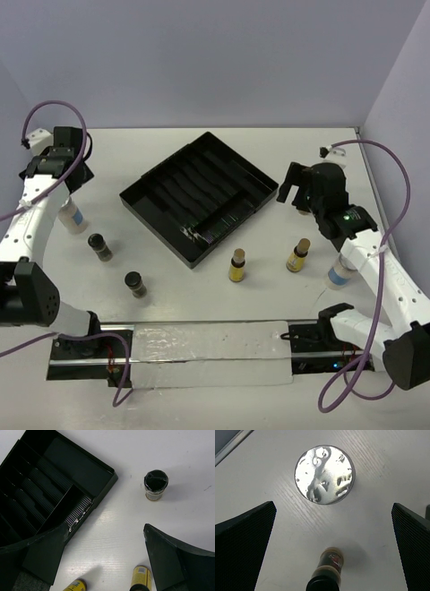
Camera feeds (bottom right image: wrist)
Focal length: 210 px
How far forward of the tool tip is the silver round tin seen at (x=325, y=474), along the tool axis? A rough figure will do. 5cm
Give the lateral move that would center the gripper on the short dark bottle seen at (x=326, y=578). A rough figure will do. Left: 1cm
